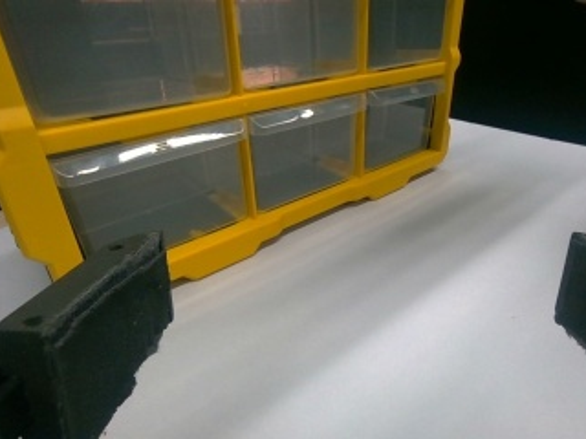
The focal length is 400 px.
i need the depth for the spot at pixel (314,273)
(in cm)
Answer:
29.6 centimetres, roughly.
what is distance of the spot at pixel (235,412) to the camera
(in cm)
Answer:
About 20.1 centimetres from the camera.
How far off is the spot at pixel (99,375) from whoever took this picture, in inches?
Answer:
I'd say 2.8 inches.
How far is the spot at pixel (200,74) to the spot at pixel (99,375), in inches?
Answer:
~8.7 inches
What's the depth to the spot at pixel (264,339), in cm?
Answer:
24.2 centimetres from the camera.
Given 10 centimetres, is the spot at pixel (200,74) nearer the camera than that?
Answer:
no
